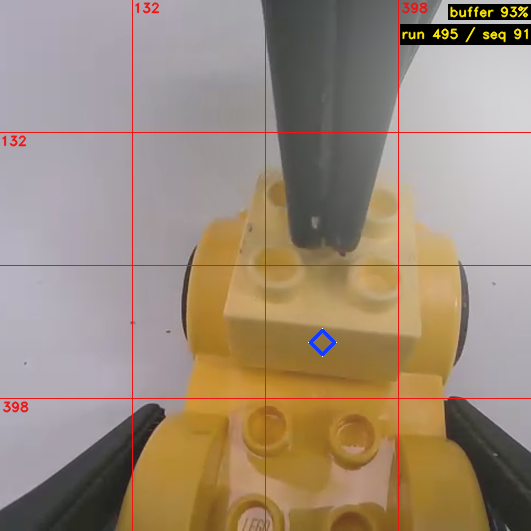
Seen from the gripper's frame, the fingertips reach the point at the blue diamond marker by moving 0 cm right, 3 cm up and 1 cm back.
